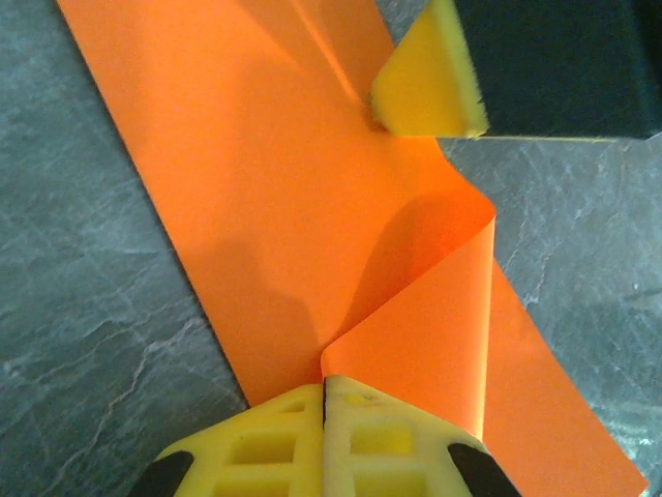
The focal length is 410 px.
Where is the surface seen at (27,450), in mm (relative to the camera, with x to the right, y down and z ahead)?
(-51, 34, 69)

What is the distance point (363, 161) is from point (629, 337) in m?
0.168

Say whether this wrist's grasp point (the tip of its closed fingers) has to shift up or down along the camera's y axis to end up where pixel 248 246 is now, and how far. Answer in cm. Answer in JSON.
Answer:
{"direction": "up", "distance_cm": 3.5}

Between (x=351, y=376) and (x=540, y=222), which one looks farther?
(x=540, y=222)

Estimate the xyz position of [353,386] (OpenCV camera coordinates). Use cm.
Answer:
(0.6, 2.9, 8.5)

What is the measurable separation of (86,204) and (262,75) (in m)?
0.056

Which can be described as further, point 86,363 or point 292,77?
point 292,77

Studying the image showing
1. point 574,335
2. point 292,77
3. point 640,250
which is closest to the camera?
point 292,77

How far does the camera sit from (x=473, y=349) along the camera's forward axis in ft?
0.389

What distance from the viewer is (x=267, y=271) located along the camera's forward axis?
97 millimetres

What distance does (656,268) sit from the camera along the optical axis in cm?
22.7

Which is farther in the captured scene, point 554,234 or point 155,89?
point 554,234

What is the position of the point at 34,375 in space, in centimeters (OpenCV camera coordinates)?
(-5.2, 2.2, 7.1)

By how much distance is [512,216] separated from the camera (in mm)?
161

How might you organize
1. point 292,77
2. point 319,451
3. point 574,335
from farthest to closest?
point 574,335, point 292,77, point 319,451

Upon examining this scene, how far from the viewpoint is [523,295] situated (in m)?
0.154

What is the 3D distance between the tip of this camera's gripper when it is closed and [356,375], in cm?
1.0

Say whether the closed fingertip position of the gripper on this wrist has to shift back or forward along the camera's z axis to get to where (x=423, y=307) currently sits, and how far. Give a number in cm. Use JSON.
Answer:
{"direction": "forward", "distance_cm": 2.1}

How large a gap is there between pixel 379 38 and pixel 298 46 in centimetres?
3.6

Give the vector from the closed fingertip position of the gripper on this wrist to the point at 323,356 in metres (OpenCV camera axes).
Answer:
(-0.002, -0.008, 0.006)

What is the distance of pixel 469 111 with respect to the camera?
9.5 cm

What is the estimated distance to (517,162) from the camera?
171mm

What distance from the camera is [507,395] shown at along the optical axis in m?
0.136

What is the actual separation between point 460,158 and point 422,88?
55 millimetres

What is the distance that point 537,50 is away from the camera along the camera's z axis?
0.282 feet

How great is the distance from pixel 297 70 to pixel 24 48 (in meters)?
0.063

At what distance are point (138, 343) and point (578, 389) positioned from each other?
0.164 meters
